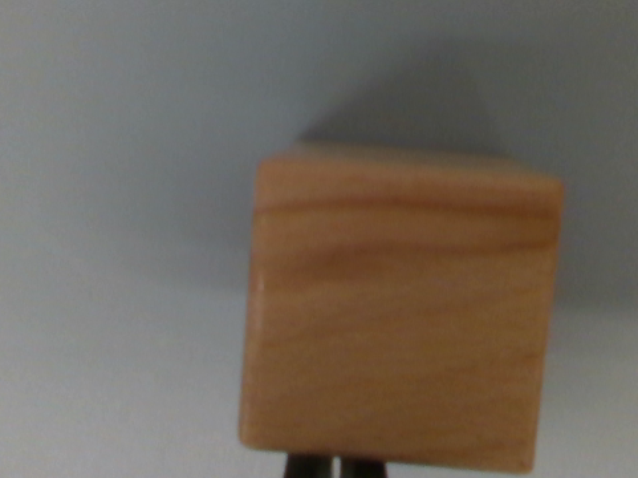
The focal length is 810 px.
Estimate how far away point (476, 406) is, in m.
0.12
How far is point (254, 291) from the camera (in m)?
0.12
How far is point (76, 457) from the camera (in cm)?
16.7
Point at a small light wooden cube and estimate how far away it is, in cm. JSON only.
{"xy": [402, 264], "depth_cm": 11.4}
